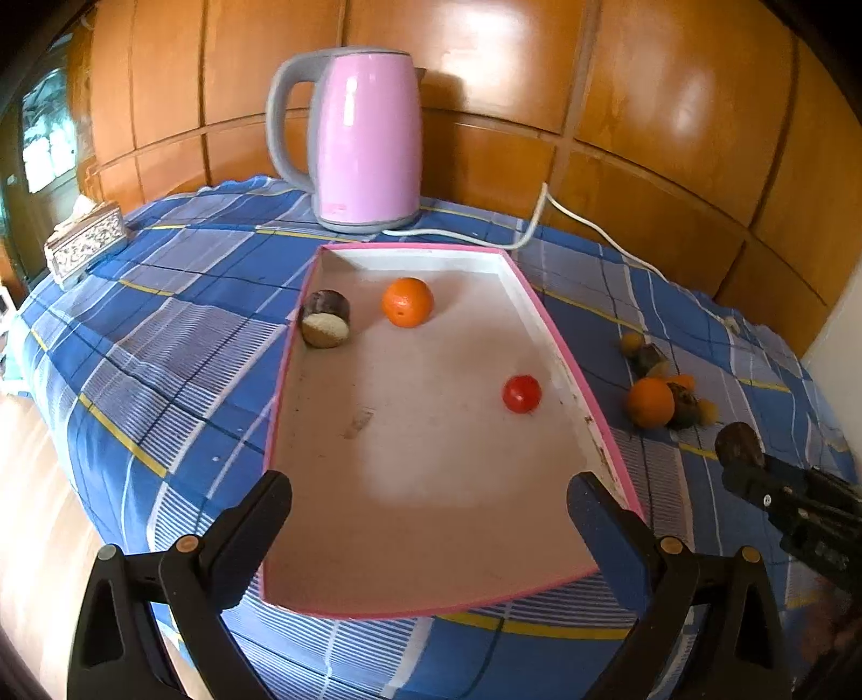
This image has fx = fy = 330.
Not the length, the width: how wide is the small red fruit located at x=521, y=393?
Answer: 0.03 meters
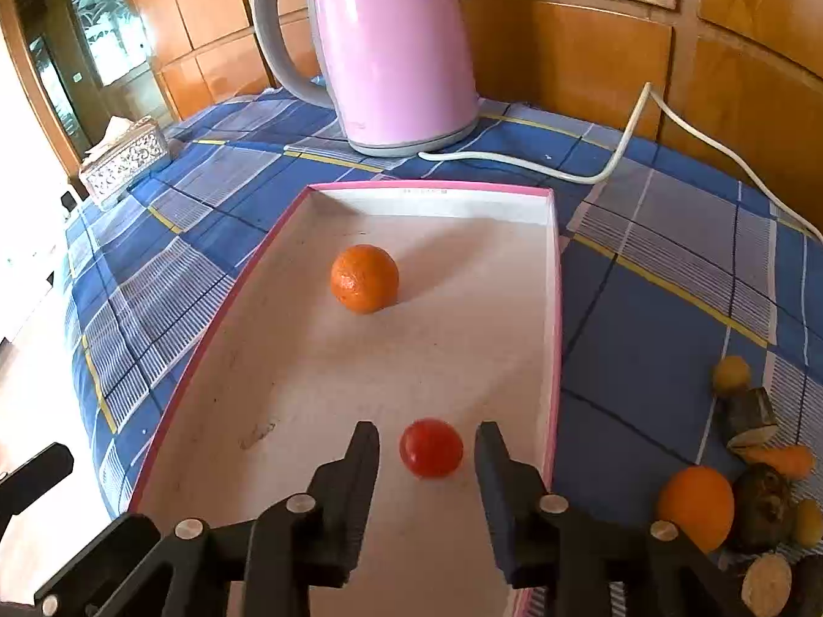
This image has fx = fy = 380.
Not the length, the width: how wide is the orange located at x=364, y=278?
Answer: 0.04 meters
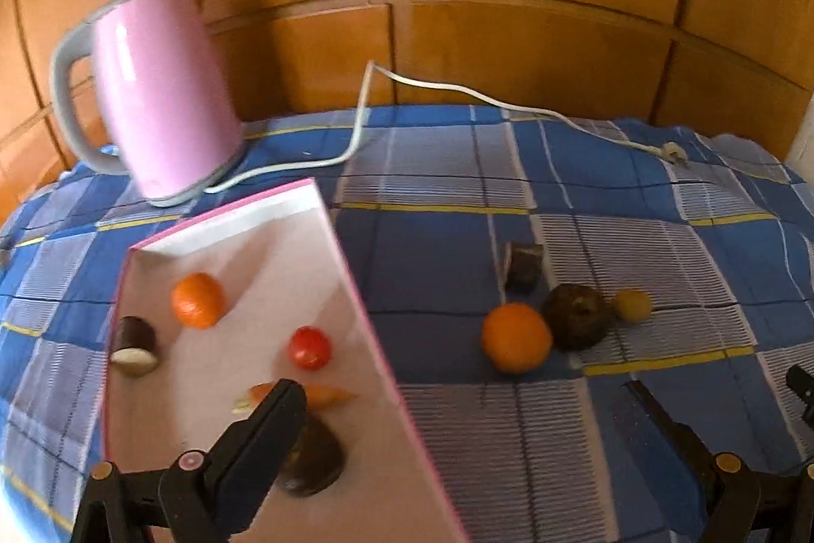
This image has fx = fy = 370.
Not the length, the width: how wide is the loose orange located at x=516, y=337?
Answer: 0.04 meters
